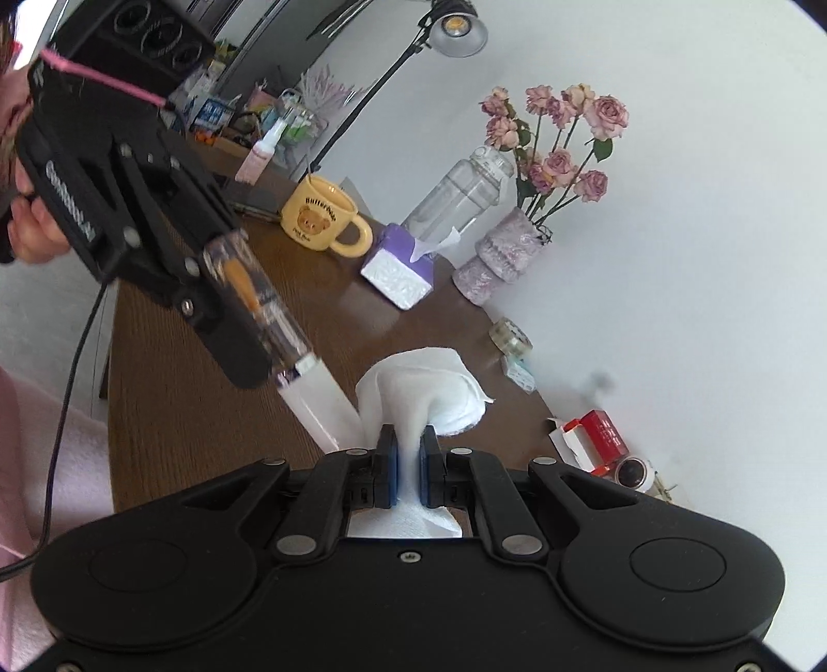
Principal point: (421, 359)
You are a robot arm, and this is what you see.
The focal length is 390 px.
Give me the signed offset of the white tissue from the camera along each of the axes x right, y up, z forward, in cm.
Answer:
[0.8, -1.7, 14.4]
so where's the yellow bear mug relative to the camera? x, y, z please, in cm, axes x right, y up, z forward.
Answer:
[-11.7, 17.5, 50.2]
